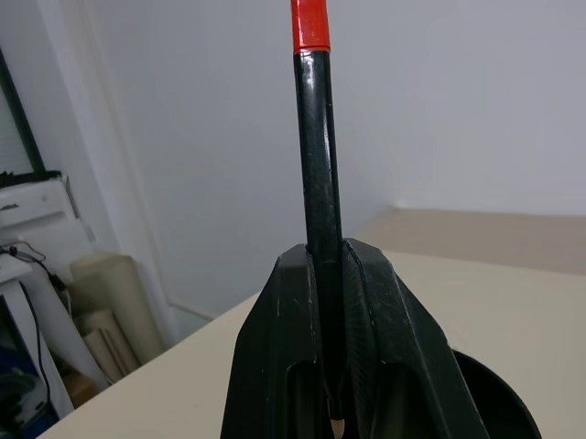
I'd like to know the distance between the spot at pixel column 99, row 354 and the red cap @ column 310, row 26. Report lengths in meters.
1.226 m.
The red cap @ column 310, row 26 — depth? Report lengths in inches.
3.7 in.
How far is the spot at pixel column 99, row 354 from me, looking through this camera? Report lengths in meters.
1.071 m.
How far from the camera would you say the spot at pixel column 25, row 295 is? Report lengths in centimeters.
90.5 cm.
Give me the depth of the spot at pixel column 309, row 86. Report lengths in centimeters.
9.1 cm.
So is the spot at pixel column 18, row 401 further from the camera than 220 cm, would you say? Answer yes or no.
No.
